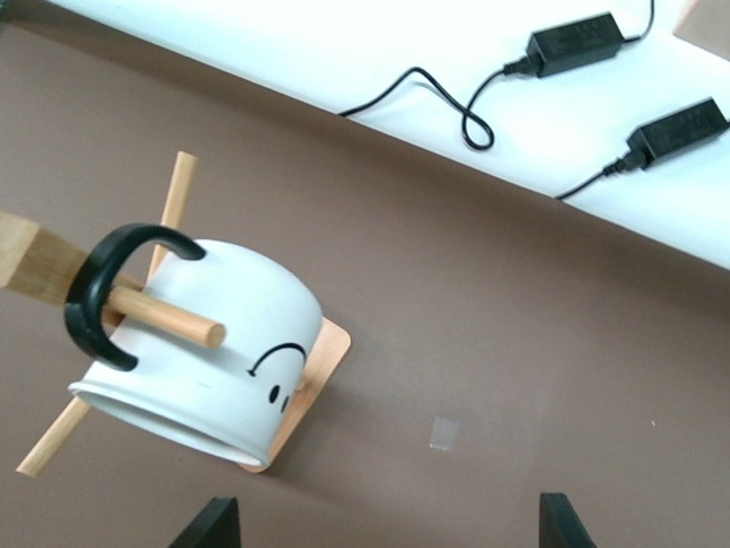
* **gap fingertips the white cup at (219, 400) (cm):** 9.6
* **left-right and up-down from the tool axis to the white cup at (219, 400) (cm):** left: 7.7 / up: 2.1
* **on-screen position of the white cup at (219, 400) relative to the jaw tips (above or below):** above
